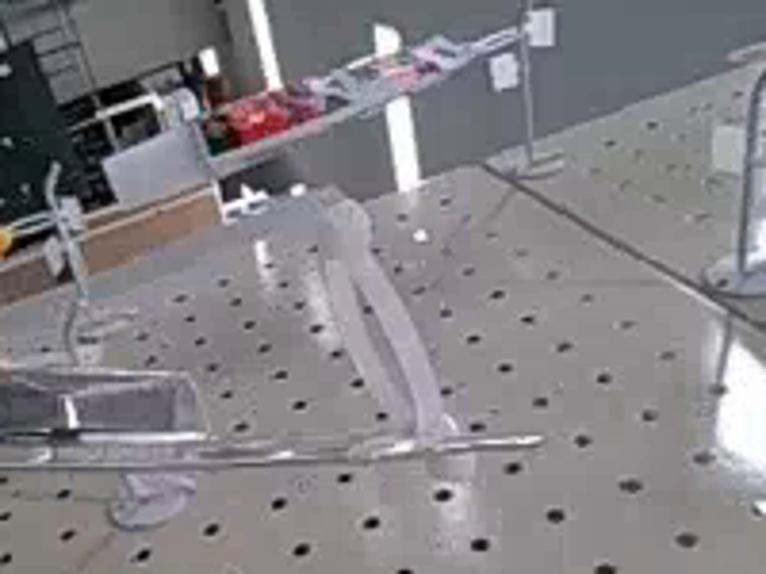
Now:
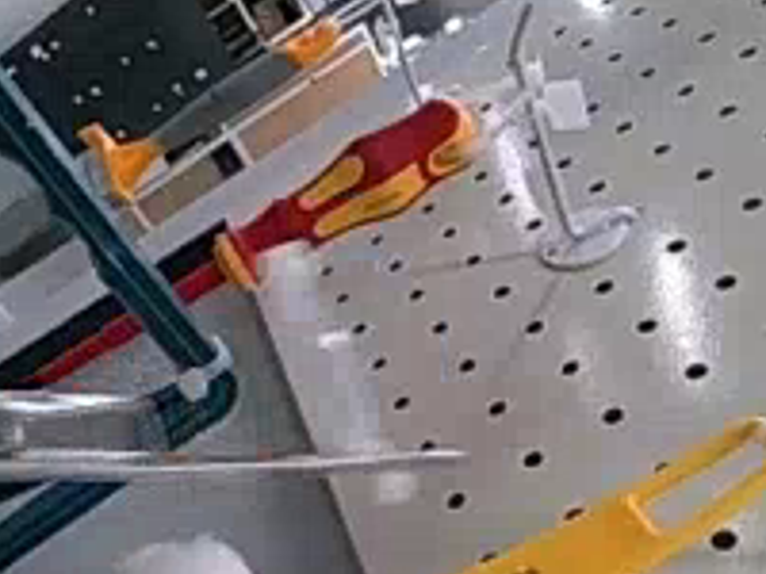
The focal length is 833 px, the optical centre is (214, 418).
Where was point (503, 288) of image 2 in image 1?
[70, 532]
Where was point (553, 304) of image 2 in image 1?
[98, 561]
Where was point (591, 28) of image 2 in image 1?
[246, 290]
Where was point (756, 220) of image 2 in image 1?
[274, 522]
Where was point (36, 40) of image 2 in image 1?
out of view
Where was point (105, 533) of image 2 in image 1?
out of view
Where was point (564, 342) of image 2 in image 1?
out of view
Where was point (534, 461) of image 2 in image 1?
out of view
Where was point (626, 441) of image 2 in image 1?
out of view
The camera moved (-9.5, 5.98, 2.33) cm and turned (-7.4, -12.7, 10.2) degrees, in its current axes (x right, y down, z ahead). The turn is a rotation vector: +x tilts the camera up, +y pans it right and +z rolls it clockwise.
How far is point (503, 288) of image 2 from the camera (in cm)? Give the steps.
In image 1: (70, 532)
Lens distortion: small
Without the rotation = (70, 532) rotated by (7.4, 12.7, -10.2) degrees = (268, 430)
Parallax in x = 268 - 503 = -235 px
Pixels from centre = 268 - 214 = 54 px
Depth = (focal length × move right - pixels from centre × move ahead) / parallax = (833 × (-9.5) - 54 × 2.33) / (-235) = (-7913.5 - 125.82) / (-235) = -8039.32 / (-235) = 34.2 cm
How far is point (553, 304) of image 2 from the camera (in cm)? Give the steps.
In image 1: (98, 561)
Lens distortion: small
Without the rotation = (98, 561) rotated by (7.4, 12.7, -10.2) degrees = (300, 453)
Parallax in x = 300 - 553 = -253 px
Pixels from centre = 300 - 214 = 86 px
Depth = (focal length × move right - pixels from centre × move ahead) / parallax = (833 × (-9.5) - 86 × 2.33) / (-253) = (-7913.5 - 200.38) / (-253) = -8113.88 / (-253) = 32.1 cm
